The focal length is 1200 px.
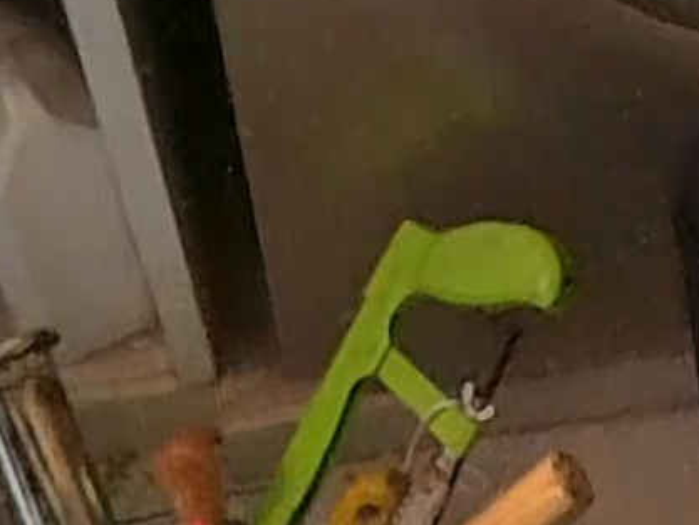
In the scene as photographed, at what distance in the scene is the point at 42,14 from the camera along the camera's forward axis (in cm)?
69.5

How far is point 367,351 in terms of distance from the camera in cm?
64.0

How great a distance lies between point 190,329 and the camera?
2.857 ft

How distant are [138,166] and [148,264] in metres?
0.09

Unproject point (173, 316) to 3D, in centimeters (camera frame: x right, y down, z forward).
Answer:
(-12.2, 3.7, 85.7)

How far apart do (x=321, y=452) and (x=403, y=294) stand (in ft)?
0.33

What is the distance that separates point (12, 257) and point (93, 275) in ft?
0.18

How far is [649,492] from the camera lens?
2.757ft

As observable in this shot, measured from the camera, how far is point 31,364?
665 millimetres

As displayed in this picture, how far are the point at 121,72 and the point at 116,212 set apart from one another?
0.12 m

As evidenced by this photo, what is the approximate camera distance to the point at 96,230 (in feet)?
2.56

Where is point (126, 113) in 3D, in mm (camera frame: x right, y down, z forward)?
(-130, -88, 712)

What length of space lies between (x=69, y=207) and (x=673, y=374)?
1.362ft

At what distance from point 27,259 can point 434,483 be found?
0.33 meters

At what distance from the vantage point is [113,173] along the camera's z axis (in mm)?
749

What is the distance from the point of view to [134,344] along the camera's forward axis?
862mm

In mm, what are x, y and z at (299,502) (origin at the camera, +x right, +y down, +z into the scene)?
(-26, 128, 657)

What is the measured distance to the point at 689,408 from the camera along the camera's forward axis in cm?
82.7
